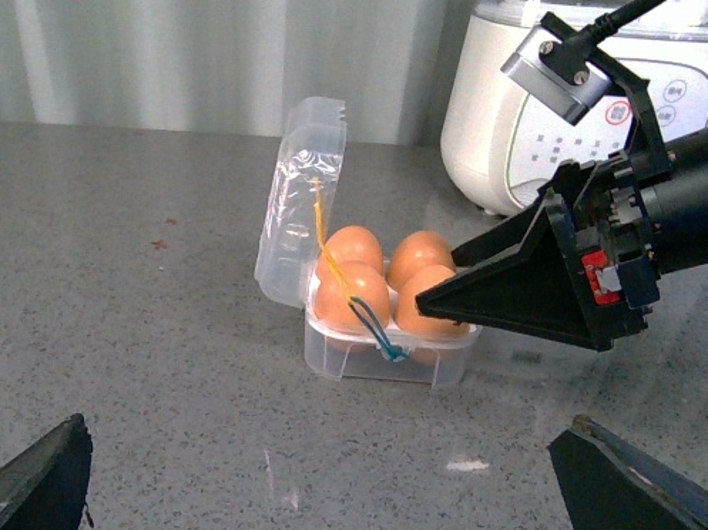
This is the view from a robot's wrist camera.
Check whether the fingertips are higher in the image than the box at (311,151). No.
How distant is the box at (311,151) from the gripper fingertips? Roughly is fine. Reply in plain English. From the fingertips, the distance to the box at (311,151) comes to 7 in.
